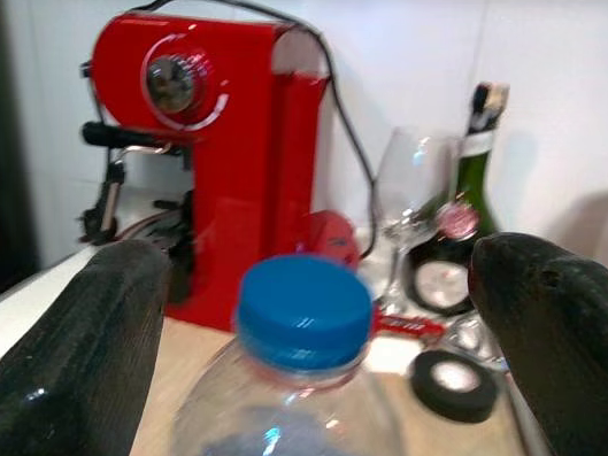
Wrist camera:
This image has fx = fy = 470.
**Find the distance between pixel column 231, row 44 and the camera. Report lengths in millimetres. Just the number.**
354

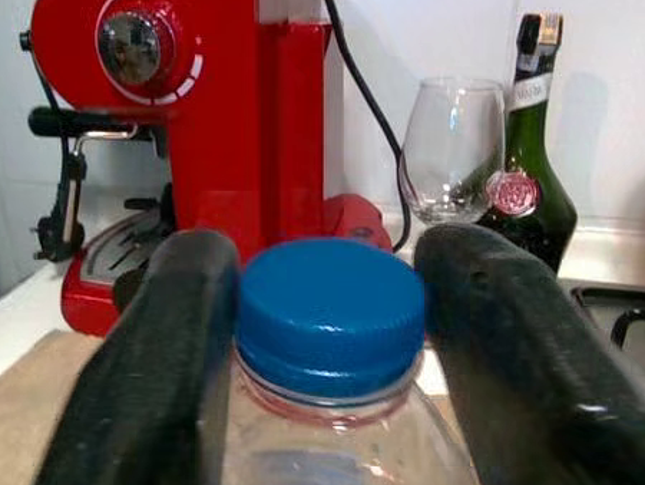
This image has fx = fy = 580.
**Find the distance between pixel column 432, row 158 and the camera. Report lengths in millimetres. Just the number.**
455

